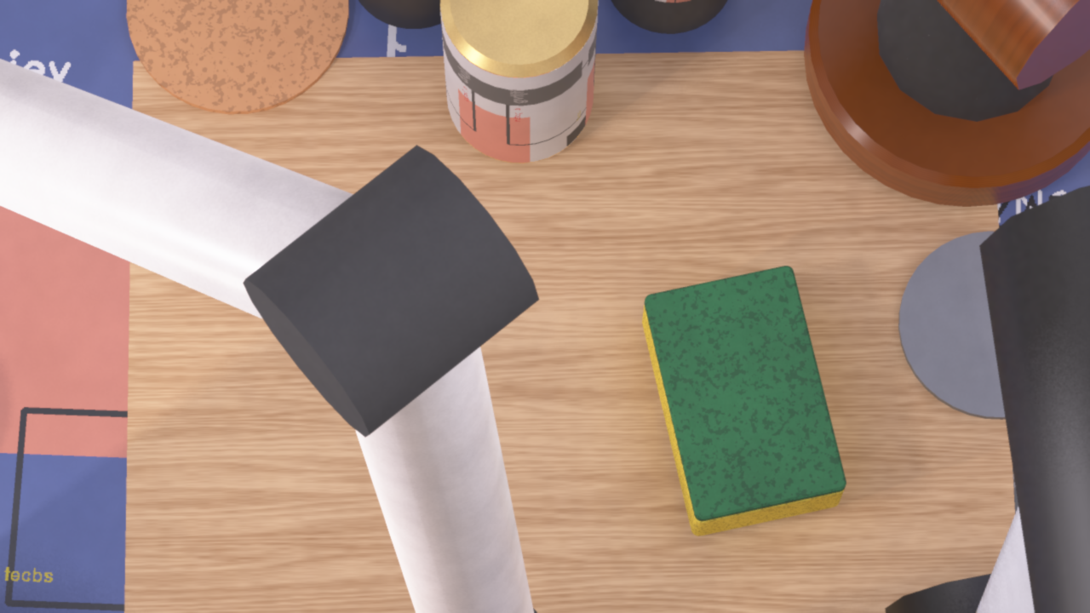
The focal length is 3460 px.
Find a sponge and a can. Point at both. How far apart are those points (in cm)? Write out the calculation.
Sponge: pixel (742, 400), depth ≈ 148.2 cm
Can: pixel (519, 73), depth ≈ 143.6 cm
Offset across the image ≈ 16.7 cm
Depth offset = 148.2 − 143.6 = 4.6 cm
Distance = √(offset across the image² + depth offset²) = √(16.7² + 4.6²) = 17.3 cm
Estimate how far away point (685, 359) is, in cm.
148.7
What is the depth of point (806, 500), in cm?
147.9
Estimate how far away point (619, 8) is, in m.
1.567
